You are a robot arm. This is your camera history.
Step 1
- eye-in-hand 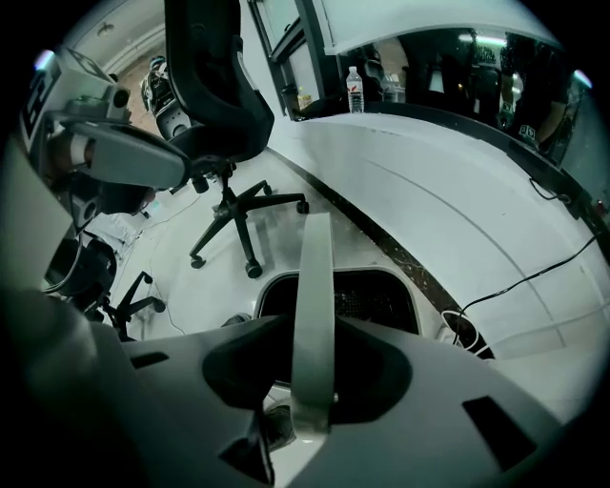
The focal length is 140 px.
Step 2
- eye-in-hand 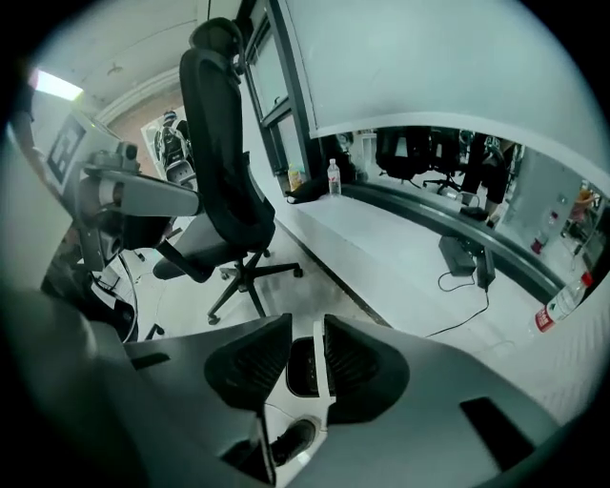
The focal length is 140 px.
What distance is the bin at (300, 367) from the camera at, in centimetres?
Approx. 43.3 centimetres
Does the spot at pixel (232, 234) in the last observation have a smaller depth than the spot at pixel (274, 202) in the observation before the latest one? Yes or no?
Yes
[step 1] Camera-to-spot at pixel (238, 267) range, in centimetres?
Approx. 62.0 centimetres
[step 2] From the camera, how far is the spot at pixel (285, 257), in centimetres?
Approx. 112.3 centimetres
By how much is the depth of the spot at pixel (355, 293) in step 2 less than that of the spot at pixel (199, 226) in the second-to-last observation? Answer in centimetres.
26.2 centimetres
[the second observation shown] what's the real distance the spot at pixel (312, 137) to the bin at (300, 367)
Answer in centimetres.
Approx. 125.8 centimetres
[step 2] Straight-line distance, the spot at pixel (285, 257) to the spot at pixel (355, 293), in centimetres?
Approx. 61.7 centimetres
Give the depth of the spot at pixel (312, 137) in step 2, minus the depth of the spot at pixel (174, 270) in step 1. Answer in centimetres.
13.6 centimetres
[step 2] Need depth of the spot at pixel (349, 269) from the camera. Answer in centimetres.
Approx. 62.8 centimetres
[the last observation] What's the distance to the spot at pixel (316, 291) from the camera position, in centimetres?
Approx. 84.3 centimetres
